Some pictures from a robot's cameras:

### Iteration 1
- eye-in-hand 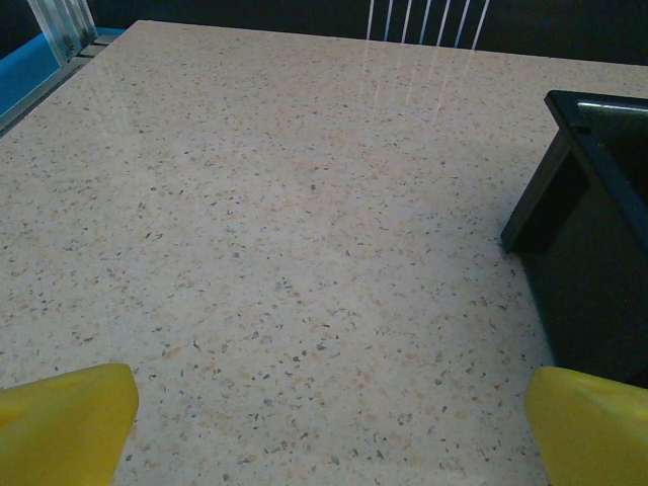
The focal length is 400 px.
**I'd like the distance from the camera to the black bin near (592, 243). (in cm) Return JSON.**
{"answer_cm": 15.4}

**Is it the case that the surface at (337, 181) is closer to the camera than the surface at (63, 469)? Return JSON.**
{"answer": false}


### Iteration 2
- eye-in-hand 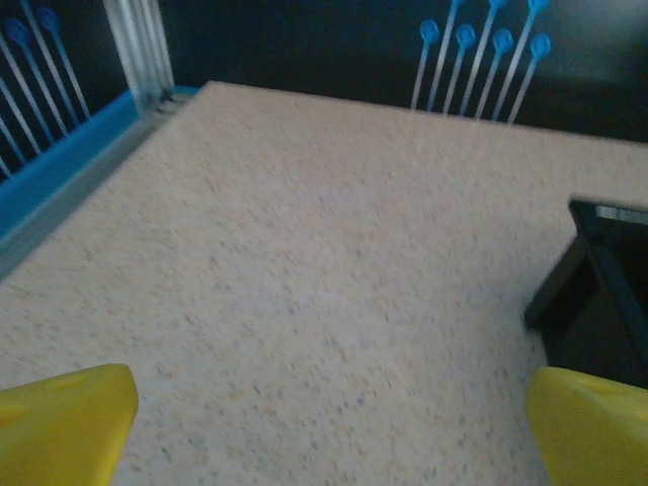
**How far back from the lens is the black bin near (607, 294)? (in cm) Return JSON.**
{"answer_cm": 17.2}

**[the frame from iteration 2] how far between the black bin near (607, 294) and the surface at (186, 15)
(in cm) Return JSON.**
{"answer_cm": 48.2}

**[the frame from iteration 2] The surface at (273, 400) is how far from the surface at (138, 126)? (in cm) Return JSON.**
{"answer_cm": 36.2}


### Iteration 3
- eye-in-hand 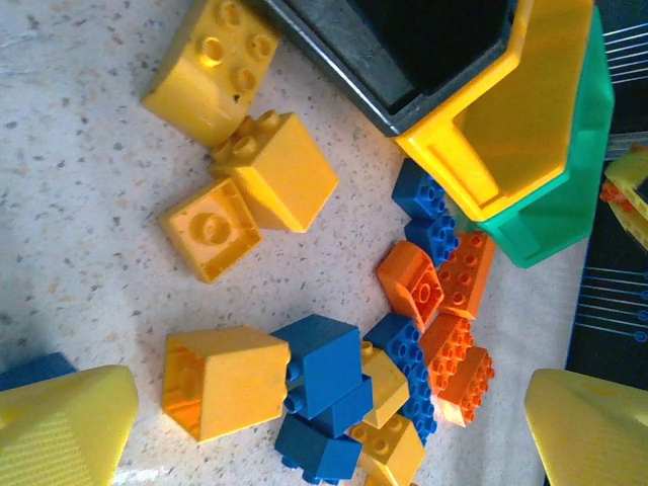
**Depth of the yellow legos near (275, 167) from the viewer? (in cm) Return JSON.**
{"answer_cm": 15.2}


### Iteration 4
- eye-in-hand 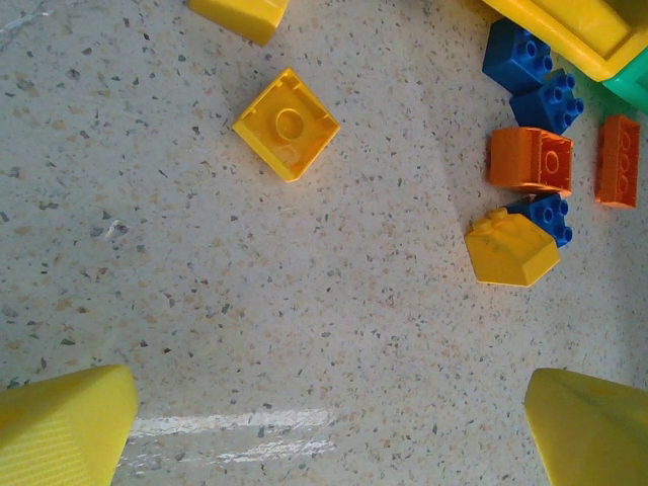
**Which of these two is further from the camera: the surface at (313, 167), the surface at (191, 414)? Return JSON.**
{"answer": "surface at (313, 167)"}


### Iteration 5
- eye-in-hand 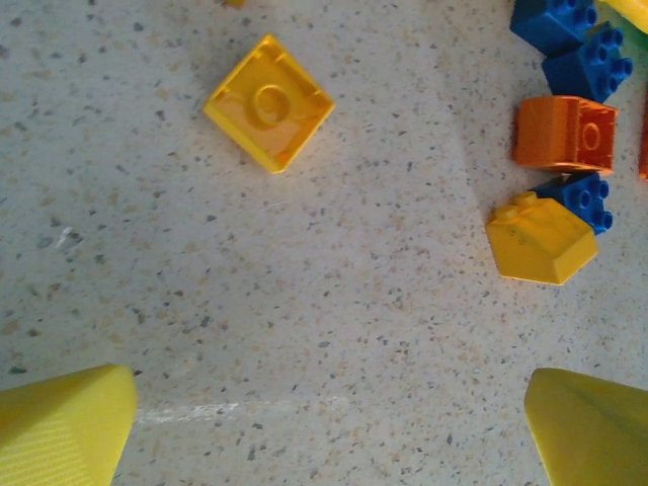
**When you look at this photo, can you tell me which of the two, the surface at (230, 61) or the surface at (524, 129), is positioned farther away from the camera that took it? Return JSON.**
{"answer": "surface at (524, 129)"}

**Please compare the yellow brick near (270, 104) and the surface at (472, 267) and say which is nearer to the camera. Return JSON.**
{"answer": "yellow brick near (270, 104)"}

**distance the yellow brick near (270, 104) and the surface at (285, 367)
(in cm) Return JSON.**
{"answer_cm": 9.4}


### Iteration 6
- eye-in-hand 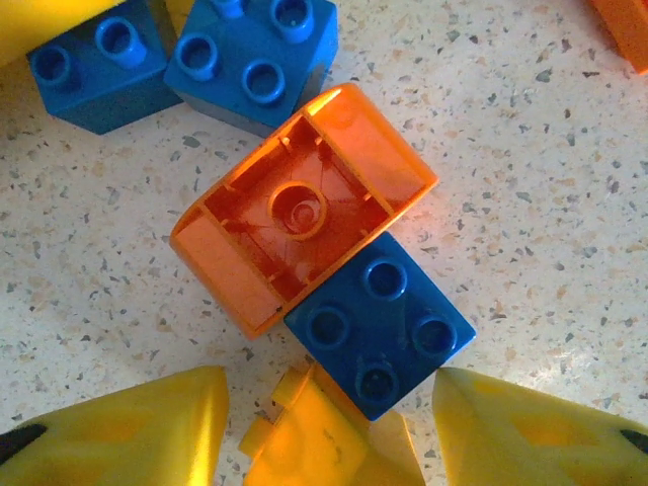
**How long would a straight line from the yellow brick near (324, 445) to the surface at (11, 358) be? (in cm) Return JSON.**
{"answer_cm": 9.6}

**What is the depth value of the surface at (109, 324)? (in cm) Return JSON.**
{"answer_cm": 11.1}

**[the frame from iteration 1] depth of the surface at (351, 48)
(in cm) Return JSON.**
{"answer_cm": 39.7}

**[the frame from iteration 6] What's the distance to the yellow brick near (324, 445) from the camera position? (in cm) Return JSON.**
{"answer_cm": 8.3}

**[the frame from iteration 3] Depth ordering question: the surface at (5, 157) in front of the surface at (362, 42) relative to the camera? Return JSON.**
{"answer": true}

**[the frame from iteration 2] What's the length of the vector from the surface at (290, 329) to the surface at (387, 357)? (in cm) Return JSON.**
{"answer_cm": 6.0}

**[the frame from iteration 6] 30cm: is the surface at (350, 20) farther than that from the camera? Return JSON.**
{"answer": false}

